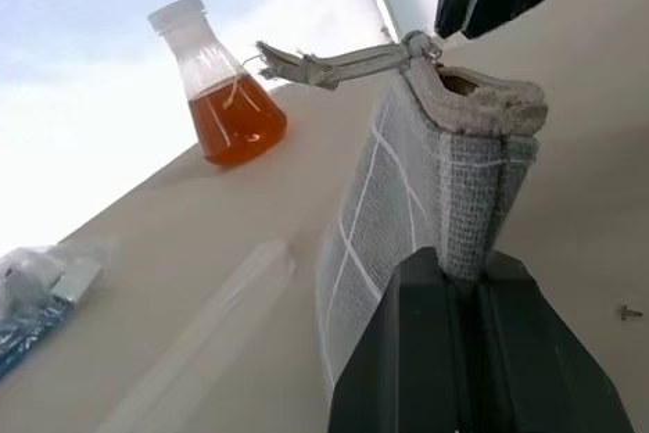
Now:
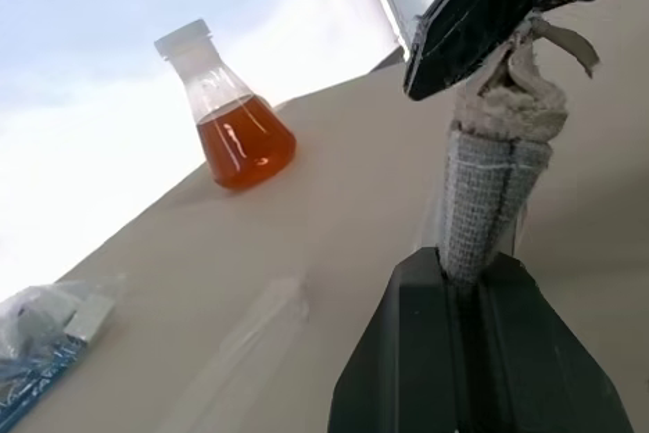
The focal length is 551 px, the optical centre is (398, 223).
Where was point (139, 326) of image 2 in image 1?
[127, 289]
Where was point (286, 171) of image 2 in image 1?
[276, 148]
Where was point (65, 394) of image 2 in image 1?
[52, 351]
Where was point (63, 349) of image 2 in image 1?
[49, 308]
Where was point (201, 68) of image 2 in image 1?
[195, 45]
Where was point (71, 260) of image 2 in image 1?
[57, 236]
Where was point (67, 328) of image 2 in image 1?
[53, 289]
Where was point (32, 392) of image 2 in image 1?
[18, 348]
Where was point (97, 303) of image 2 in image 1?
[85, 267]
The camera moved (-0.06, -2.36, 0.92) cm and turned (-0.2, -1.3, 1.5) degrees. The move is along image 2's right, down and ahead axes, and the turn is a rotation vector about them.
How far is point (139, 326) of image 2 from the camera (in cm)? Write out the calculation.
In image 1: (127, 289)
Lens distortion: small
With the camera's turn undone = (127, 289) rotated by (0.2, 1.3, -1.5) degrees = (144, 293)
Disparity in y = 293 - 326 = -33 px
Pixels from centre = 293 - 223 = 70 px
Depth = (focal length * move down - pixels from centre * move ahead) / disparity = (551 * (-2.36) - 70 * 0.92) / (-33) = (-1300.36 - 64.4) / (-33) = -1364.76 / (-33) = 41.4 cm
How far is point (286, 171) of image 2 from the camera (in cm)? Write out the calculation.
In image 1: (276, 148)
Lens distortion: small
With the camera's turn undone = (276, 148) rotated by (0.2, 1.3, -1.5) degrees = (287, 149)
Disparity in y = 149 - 171 = -22 px
Pixels from centre = 149 - 223 = -74 px
Depth = (focal length * move down - pixels from centre * move ahead) / disparity = (551 * (-2.36) - (-74) * 0.92) / (-22) = (-1300.36 - (-68.08)) / (-22) = -1232.28 / (-22) = 56.0 cm
